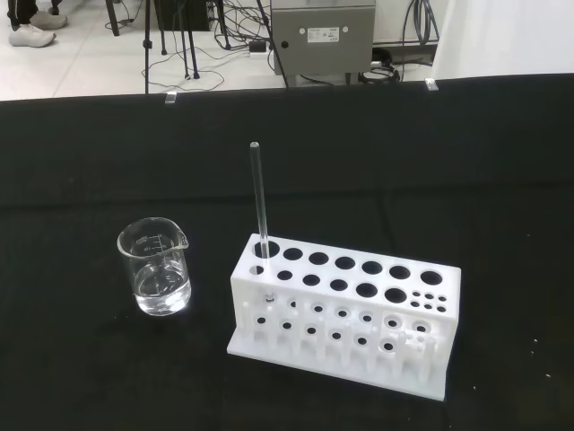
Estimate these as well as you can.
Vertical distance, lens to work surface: 49.8 centimeters
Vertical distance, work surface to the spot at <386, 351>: 2.5 centimeters
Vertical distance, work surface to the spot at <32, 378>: 0.0 centimeters
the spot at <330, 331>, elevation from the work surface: 1.9 centimeters
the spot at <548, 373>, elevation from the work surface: 0.0 centimeters
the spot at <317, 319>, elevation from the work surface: 3.7 centimeters
